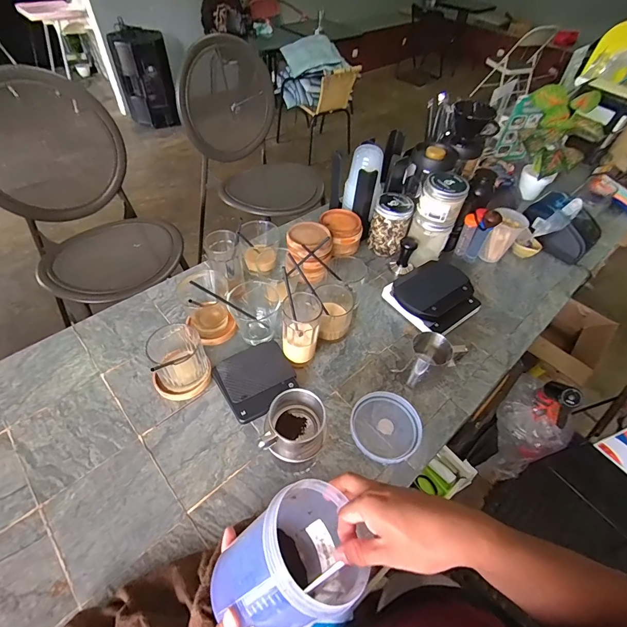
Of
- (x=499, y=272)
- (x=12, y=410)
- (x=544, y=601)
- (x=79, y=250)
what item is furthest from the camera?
(x=79, y=250)

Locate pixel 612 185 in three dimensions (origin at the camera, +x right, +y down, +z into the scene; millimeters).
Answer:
(938, -401, 1103)

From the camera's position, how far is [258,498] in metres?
0.524

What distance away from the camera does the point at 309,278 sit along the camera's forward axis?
0.819m

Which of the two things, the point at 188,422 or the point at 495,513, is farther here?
the point at 495,513

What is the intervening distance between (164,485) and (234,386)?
0.179 metres

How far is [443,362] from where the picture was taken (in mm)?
660

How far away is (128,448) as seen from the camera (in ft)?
1.839

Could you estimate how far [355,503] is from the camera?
0.350 m

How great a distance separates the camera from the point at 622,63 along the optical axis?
1780mm

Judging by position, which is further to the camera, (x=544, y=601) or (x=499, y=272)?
(x=499, y=272)

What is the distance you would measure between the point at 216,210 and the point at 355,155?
2.057 meters

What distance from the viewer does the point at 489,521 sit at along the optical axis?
0.320 meters

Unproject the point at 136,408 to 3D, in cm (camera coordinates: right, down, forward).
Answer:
(-30.5, 16.4, 60.5)

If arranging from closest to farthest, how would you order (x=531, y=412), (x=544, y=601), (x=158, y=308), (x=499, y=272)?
(x=544, y=601)
(x=158, y=308)
(x=499, y=272)
(x=531, y=412)

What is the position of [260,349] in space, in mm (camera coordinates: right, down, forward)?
(-103, 69, 679)

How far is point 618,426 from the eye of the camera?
3.752 ft

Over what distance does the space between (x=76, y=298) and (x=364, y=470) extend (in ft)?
3.115

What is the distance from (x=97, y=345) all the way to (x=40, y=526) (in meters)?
0.308

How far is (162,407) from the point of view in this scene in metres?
0.608

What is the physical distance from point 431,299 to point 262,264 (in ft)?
1.224

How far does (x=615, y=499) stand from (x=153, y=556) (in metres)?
1.969

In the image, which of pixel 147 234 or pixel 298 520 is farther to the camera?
pixel 147 234
